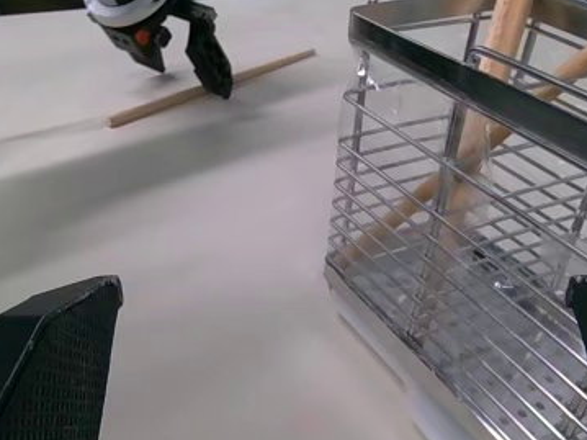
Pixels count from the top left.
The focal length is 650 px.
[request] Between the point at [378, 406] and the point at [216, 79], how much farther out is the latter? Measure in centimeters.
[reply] about 23.4 centimetres
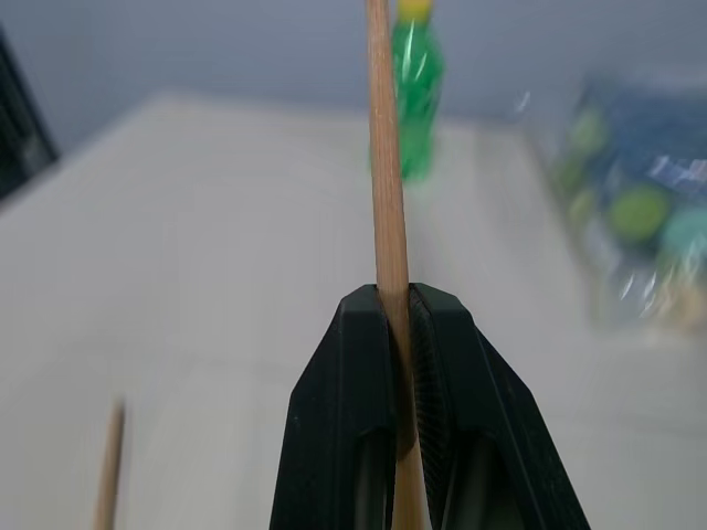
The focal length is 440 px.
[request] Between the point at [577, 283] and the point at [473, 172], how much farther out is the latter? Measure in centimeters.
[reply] about 12.2 centimetres
